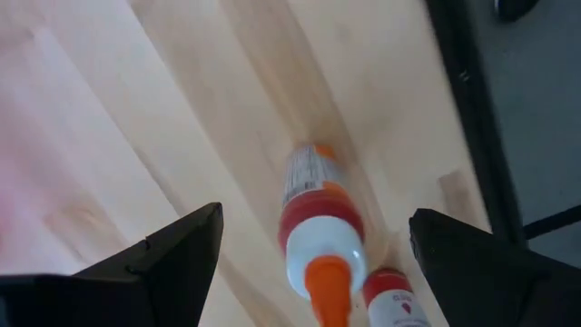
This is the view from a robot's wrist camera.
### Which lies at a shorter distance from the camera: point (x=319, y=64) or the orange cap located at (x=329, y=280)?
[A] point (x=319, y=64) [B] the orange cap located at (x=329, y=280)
[B]

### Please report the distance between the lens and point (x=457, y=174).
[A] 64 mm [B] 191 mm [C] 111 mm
[B]

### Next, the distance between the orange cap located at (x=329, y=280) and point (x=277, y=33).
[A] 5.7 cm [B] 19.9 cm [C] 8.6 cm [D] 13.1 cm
[D]

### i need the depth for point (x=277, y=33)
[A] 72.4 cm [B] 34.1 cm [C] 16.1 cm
[C]

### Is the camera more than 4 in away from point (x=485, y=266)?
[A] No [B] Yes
[A]

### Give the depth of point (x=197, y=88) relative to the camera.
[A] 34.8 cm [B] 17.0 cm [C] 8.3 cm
[B]

